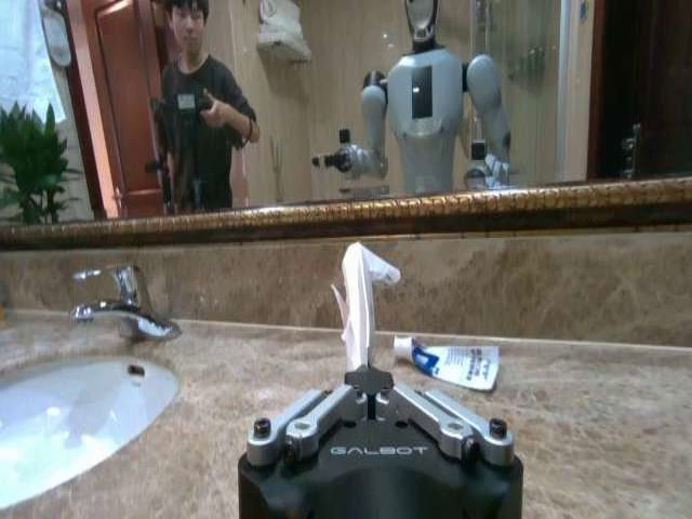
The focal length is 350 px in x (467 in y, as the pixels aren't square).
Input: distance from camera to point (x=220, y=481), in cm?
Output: 32.9 centimetres
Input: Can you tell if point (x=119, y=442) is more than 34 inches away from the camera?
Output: no
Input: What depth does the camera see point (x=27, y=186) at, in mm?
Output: 1112 millimetres
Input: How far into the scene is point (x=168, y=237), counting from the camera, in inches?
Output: 25.9 inches
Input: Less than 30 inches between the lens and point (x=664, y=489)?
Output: yes
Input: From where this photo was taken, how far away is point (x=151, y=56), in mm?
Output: 2233 millimetres
